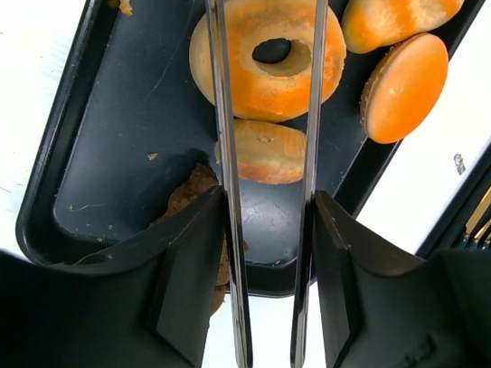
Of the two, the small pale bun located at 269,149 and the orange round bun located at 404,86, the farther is the orange round bun.
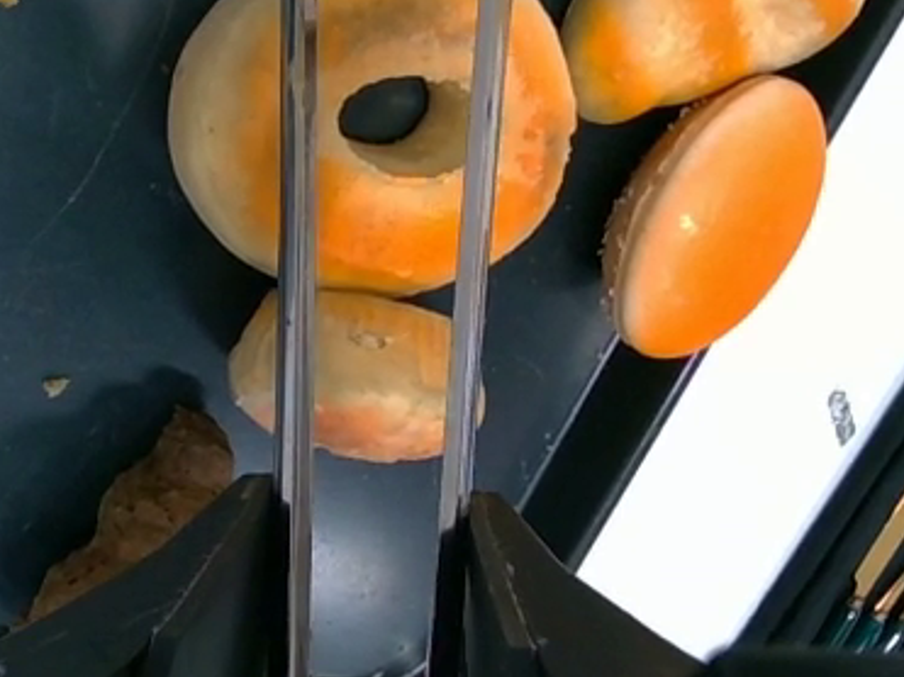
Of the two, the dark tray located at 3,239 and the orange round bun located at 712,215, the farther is the orange round bun.
